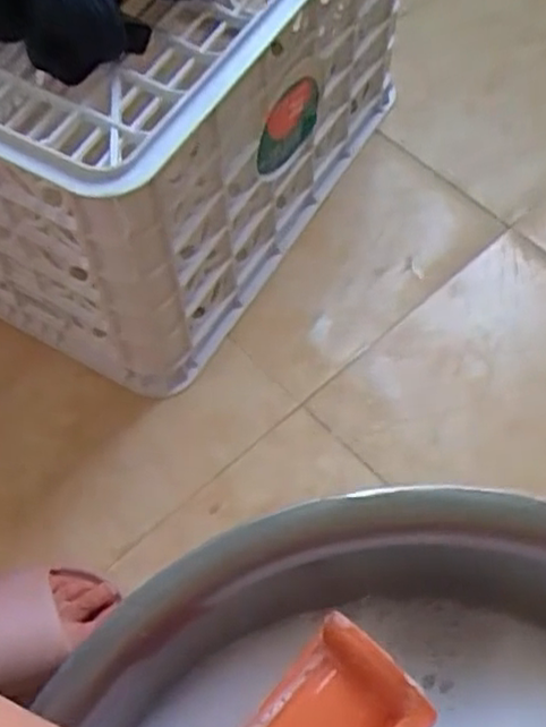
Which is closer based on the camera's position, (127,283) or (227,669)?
(227,669)

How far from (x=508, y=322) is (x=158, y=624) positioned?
1.496ft

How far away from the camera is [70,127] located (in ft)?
1.773

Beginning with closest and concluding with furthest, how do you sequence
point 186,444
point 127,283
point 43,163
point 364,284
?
point 43,163 → point 127,283 → point 186,444 → point 364,284

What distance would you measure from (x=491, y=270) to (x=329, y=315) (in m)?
0.170

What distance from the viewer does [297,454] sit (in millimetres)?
671

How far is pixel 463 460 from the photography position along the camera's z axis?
0.683 metres

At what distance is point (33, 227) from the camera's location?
1.920 feet

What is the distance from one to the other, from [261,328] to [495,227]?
0.874 ft

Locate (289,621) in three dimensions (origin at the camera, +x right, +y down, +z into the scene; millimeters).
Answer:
(12, 184, 533)

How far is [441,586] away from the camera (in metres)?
0.544

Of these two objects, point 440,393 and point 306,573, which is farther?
point 440,393

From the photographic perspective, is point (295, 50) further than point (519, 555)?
Yes

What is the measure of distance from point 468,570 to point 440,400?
22.0 centimetres

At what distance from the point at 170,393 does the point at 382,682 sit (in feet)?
1.451

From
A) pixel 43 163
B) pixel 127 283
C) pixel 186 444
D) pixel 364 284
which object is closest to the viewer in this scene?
pixel 43 163

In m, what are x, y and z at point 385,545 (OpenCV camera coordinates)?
(0.075, 0.121, 0.501)

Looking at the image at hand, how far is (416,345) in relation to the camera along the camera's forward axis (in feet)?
2.397

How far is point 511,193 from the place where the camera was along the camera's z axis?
830mm

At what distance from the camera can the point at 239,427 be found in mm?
671

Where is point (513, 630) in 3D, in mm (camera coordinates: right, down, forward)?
(178, 197, 553)

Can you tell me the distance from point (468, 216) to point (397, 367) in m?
0.199

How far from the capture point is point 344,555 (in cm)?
50.4
